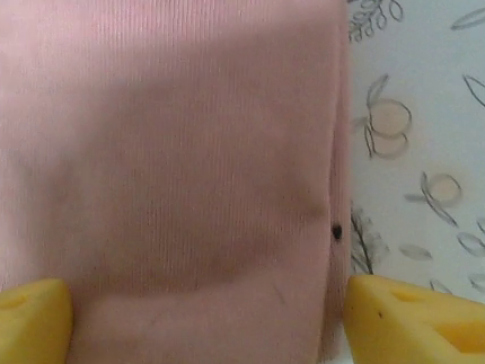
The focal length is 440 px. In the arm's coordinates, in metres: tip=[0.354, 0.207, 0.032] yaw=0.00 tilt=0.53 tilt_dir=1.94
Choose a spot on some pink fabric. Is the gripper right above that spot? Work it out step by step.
Pink fabric: pixel (93, 77)
Going straight down, the gripper lands at: (215, 286)
Error right in the image ≈ -0.029 m
Error up in the image ≈ 0.049 m
Image right, in the arm's axes = (cos(yaw), sin(yaw)) = (cos(0.00), sin(0.00)) = (1.000, 0.000)
Image up, in the arm's axes = (-sin(yaw), cos(yaw)) = (0.000, 1.000)
Move = error right * image right + error up * image up = -0.029 * (1.000, 0.000) + 0.049 * (0.000, 1.000) = (-0.029, 0.049) m
New position = tip + move = (0.354, 0.207) + (-0.029, 0.049) = (0.325, 0.256) m
Length of the move = sqrt((-0.029)^2 + 0.049^2) = 0.057 m
Lined up (within 0.02 m)? 0.057 >= 0.02, so no
